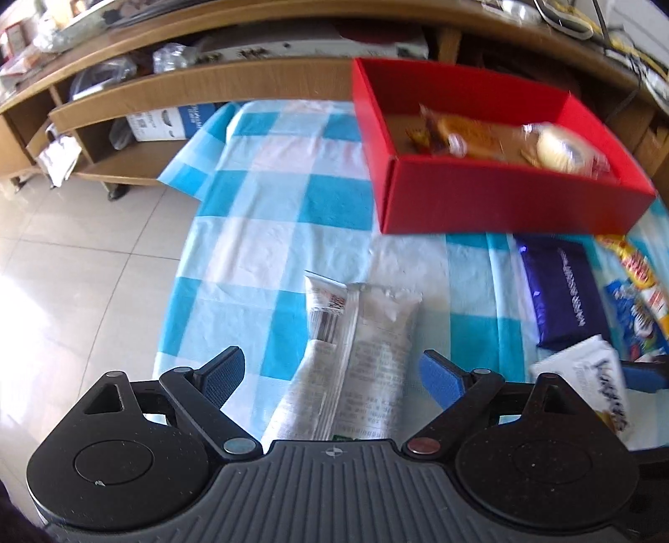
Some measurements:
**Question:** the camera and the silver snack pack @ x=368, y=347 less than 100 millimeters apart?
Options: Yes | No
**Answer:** No

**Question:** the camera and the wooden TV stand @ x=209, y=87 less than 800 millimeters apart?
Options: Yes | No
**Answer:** Yes

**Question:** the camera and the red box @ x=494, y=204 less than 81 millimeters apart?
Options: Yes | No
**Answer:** No

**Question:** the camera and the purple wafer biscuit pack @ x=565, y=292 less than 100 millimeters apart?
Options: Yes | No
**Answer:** No

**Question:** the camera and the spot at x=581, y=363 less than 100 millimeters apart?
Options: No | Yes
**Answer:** No

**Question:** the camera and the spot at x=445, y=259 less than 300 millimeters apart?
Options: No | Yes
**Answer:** Yes

